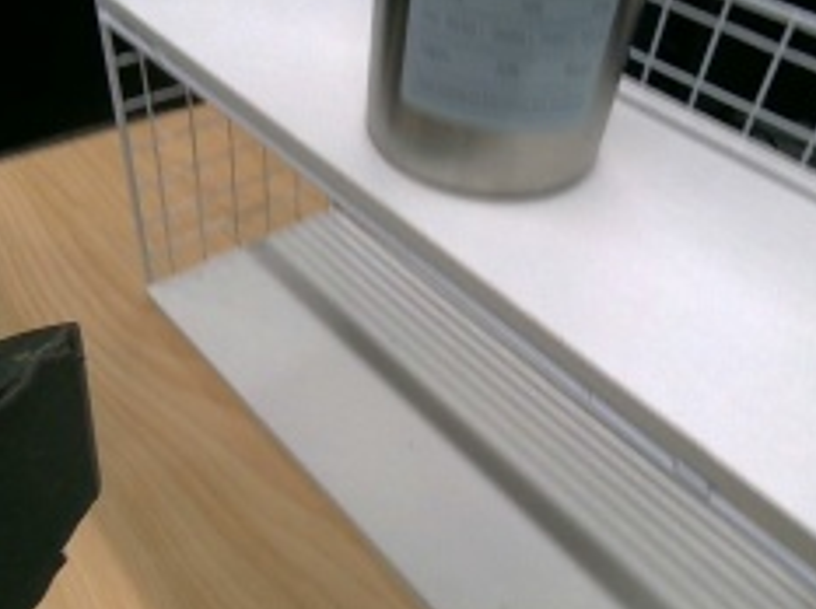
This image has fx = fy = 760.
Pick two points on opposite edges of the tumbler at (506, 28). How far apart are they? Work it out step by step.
Real size: about 8.0 cm
Endpoints: (371, 22), (627, 35)
Size in pixels = sqrt((627 - 371)^2 + (35 - 22)^2) = 256 px
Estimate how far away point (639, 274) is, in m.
0.238
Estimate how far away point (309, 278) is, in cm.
50.6
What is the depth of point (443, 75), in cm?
23.3
